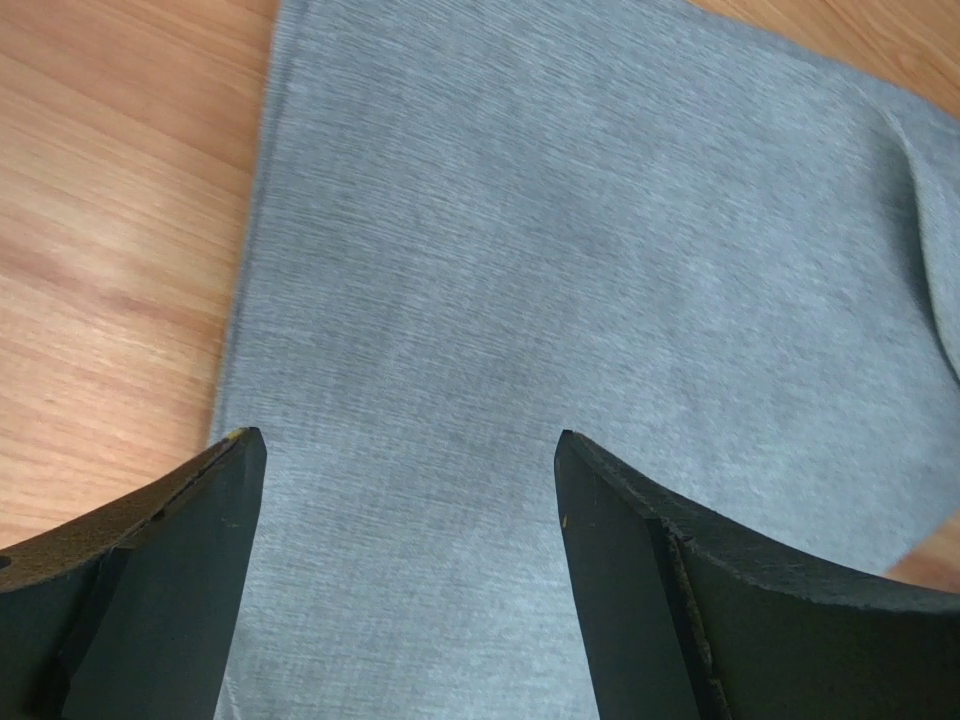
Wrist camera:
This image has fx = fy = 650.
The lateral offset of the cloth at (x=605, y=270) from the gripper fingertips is 0.068 m to the right.
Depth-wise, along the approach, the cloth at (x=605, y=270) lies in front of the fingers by 0.093 m.
